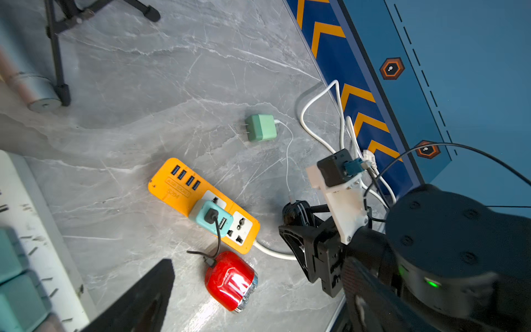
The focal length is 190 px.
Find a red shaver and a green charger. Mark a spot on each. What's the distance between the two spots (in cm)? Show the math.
Red shaver: at (229, 280), depth ≈ 24.7 cm
Green charger: at (260, 127), depth ≈ 31.7 cm
Difference across the image ≈ 20.6 cm
Depth difference = 31.7 − 24.7 = 7.0 cm
Distance = √(difference across the image² + depth difference²) = √(20.6² + 7.0²) = 21.8 cm
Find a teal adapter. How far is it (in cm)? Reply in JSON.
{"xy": [211, 220], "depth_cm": 18.8}
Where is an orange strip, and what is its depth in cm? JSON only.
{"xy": [177, 184], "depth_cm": 23.5}
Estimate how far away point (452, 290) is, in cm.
10.6
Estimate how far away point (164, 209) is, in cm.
25.0
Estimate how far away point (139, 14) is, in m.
0.271
